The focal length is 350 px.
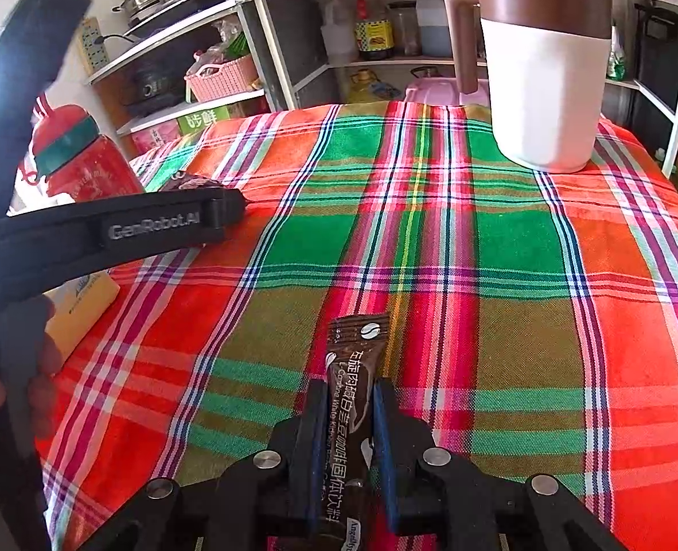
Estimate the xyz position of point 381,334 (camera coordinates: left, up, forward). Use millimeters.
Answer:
(-16, -21, 126)

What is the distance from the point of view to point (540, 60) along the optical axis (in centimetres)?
14.4

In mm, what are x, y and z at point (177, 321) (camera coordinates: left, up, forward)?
(84, -22, 169)

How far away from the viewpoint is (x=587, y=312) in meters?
0.121

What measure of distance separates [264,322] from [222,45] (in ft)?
3.123

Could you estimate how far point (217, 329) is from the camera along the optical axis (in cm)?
16.0

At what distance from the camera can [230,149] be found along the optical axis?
29.5cm

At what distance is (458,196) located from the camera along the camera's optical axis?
189 mm

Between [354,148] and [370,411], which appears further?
[354,148]

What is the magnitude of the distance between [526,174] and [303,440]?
20.1cm

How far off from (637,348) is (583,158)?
13.8cm

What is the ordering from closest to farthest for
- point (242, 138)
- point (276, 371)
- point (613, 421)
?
point (613, 421)
point (276, 371)
point (242, 138)

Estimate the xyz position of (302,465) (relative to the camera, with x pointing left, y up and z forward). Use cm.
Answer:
(0.9, -4.5, 7.6)

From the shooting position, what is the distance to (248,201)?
9.07 inches

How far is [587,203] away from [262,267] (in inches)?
7.38

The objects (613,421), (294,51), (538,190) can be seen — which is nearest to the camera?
(613,421)

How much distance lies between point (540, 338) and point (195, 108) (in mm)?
1071

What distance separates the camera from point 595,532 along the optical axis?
0.042 metres

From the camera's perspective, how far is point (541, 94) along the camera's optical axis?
159 millimetres

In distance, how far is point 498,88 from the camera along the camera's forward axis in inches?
7.29

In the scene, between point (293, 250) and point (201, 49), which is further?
point (201, 49)

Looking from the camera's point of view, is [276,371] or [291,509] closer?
[291,509]

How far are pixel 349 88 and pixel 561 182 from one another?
109.3cm
